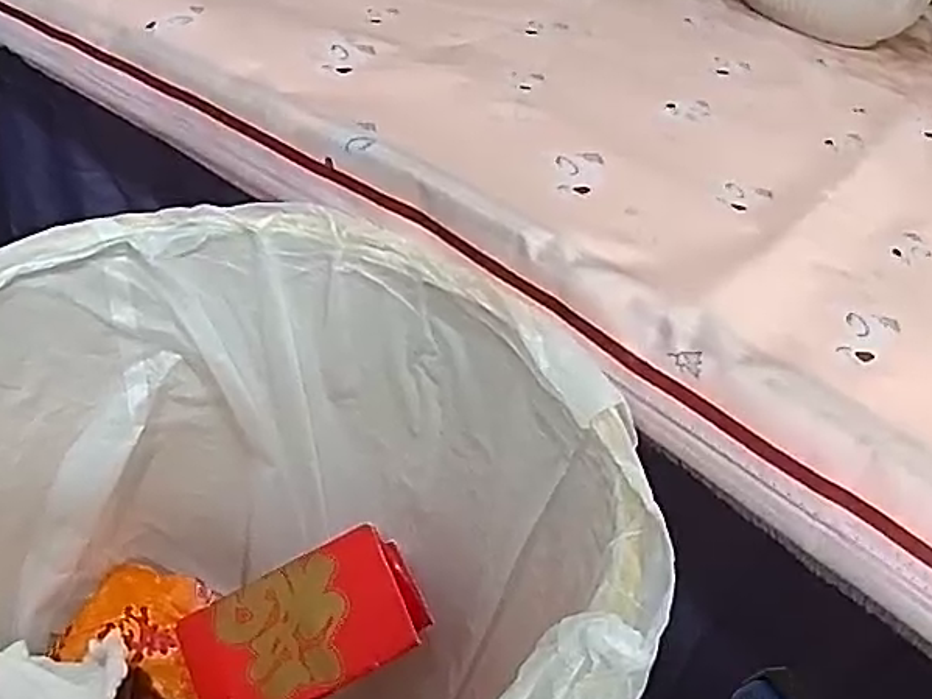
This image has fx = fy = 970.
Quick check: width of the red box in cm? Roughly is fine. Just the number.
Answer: 5
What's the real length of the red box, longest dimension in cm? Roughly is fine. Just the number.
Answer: 10
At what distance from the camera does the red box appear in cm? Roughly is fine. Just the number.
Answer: 36
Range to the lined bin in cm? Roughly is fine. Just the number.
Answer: 38
